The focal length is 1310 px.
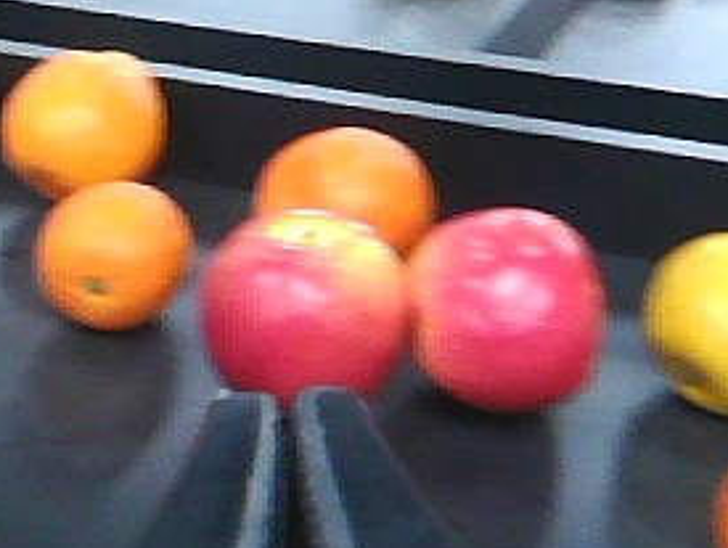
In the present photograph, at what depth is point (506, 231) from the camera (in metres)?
0.59

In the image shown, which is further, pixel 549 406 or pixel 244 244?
pixel 549 406

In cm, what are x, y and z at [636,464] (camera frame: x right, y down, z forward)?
(11.9, 8.3, 59.7)

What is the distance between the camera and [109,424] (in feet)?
1.94

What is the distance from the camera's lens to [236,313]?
1.858 ft

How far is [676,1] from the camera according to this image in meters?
1.26

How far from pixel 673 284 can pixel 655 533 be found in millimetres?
123

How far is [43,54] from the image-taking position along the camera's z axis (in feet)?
2.70

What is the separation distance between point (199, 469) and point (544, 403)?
0.51m

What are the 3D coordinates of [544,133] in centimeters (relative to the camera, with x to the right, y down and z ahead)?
(10.4, -8.2, 76.3)

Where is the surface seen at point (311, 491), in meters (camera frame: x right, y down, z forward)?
(-0.004, 0.016, 0.099)

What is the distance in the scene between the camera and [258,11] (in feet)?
3.74

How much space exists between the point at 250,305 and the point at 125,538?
10.9 centimetres

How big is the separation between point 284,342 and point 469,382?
0.09m

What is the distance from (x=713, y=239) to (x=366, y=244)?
16.9 centimetres

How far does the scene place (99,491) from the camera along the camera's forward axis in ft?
1.80

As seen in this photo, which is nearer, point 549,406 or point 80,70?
point 549,406

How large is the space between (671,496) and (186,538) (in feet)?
1.69

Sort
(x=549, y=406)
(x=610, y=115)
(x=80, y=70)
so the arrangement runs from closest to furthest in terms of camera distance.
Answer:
(x=549, y=406), (x=80, y=70), (x=610, y=115)

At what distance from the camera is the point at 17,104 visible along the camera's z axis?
2.461 feet

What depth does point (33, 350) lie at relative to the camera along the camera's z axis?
640mm

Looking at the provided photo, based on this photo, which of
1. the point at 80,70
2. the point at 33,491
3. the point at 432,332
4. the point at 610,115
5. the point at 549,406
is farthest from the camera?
the point at 610,115
